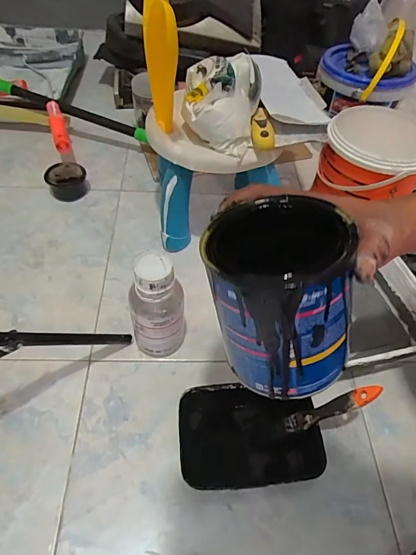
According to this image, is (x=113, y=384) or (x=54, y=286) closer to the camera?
(x=113, y=384)

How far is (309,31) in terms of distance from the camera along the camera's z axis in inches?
43.28

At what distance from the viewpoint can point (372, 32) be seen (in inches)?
31.22

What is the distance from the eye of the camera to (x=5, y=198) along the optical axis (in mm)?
786

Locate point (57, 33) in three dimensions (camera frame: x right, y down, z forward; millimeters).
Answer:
(-439, -714, 1134)

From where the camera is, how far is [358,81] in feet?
2.595

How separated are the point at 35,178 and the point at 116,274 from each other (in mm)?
331

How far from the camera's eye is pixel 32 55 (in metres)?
1.163

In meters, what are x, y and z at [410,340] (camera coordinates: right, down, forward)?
(0.330, 0.103, 0.634)

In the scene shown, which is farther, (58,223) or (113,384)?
(58,223)

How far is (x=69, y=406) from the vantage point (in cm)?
52.7

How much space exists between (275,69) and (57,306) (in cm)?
59.6

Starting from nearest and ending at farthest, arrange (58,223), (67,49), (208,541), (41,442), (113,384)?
(208,541)
(41,442)
(113,384)
(58,223)
(67,49)

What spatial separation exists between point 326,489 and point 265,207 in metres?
0.381

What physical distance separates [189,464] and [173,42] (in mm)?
512

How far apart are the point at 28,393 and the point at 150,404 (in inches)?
6.67

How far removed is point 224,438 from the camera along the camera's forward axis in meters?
0.476

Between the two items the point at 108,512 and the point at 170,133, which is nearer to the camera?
the point at 108,512

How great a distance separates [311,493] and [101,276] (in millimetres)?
455

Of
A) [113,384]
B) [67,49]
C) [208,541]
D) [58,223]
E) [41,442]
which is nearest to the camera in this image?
[208,541]

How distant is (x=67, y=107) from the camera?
34.52 inches

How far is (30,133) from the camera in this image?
0.919m

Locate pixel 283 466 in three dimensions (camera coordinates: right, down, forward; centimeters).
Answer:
(8.7, 21.8, 44.8)
